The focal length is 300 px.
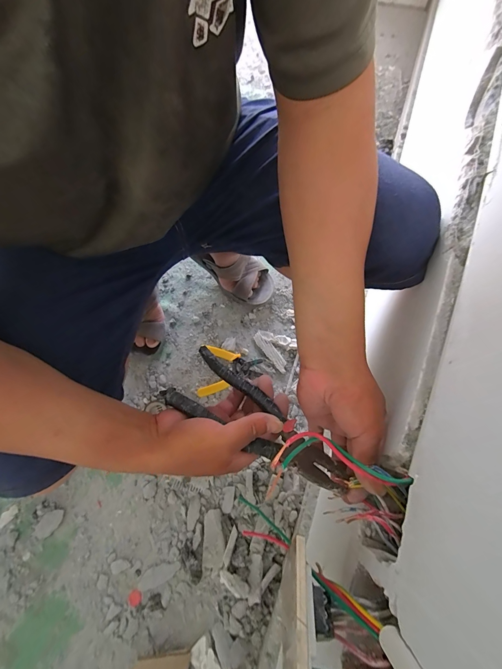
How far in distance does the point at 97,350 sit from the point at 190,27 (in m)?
0.301

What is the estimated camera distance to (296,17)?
18.9 cm

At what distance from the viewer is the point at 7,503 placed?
55.9 centimetres

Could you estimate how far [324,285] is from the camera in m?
0.259

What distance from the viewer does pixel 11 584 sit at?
0.519m

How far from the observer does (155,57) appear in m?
0.177

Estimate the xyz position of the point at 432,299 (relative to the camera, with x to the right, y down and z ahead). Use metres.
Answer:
(0.175, -0.034, 0.285)

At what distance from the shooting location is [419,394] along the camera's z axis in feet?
0.854

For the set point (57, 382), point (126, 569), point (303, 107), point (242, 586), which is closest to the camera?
point (303, 107)

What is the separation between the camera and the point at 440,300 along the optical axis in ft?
0.896

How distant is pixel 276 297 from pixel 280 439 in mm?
449

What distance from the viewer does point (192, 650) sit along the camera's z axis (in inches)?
18.67

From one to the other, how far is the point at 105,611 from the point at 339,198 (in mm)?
717

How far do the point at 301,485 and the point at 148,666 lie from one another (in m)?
0.342

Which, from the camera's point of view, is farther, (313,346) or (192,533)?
(192,533)

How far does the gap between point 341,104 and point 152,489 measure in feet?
2.082

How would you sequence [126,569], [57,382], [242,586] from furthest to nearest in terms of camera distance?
1. [126,569]
2. [242,586]
3. [57,382]

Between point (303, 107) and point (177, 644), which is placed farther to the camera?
point (177, 644)

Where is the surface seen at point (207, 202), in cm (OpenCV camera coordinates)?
(-5.5, -16.7, 37.5)

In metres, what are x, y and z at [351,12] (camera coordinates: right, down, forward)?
(0.064, -0.204, 0.188)

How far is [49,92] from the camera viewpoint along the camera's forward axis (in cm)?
15.9

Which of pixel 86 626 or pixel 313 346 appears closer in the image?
pixel 313 346

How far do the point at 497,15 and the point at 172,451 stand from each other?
665mm
